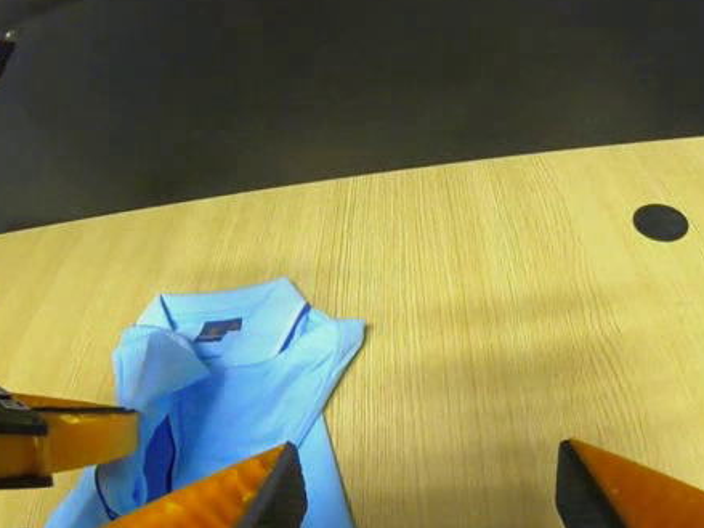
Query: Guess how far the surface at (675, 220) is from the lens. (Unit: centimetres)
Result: 41.7cm
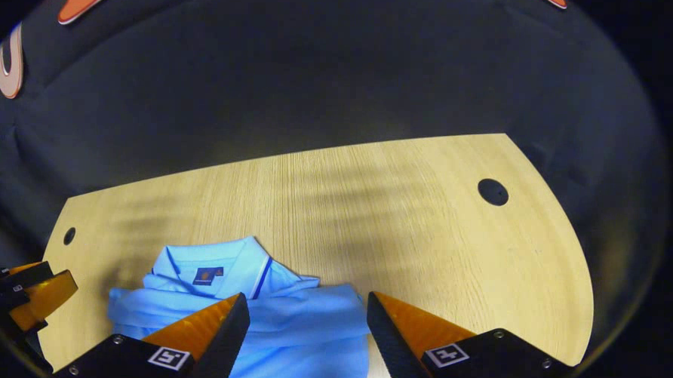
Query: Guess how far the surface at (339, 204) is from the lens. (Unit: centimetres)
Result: 33.5cm
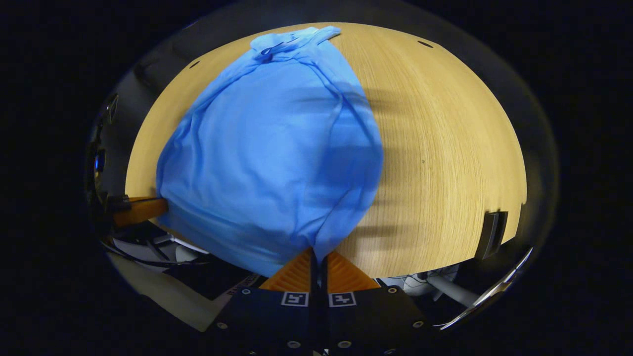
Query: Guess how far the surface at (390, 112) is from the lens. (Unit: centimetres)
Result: 15.1cm
